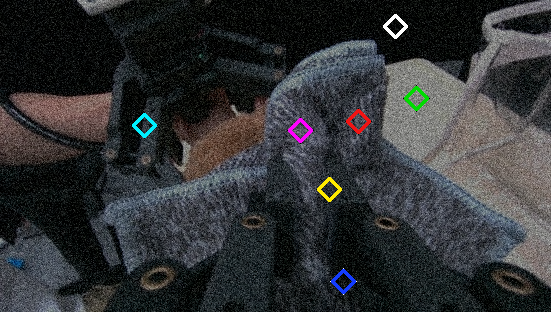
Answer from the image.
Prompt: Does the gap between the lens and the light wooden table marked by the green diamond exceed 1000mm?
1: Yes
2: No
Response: 2

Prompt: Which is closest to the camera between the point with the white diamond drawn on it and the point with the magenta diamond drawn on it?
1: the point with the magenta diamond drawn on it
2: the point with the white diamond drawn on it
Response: 1

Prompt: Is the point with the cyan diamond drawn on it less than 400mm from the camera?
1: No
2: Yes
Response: 2

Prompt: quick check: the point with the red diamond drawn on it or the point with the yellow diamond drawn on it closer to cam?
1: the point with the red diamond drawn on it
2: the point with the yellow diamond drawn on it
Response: 2

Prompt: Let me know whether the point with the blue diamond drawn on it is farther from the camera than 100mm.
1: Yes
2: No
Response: 2

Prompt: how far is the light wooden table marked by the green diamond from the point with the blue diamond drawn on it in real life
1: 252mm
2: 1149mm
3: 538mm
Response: 3

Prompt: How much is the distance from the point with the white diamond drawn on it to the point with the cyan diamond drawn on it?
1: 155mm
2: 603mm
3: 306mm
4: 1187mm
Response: 4

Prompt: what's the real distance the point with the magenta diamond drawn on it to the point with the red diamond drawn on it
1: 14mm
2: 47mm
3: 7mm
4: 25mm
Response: 4

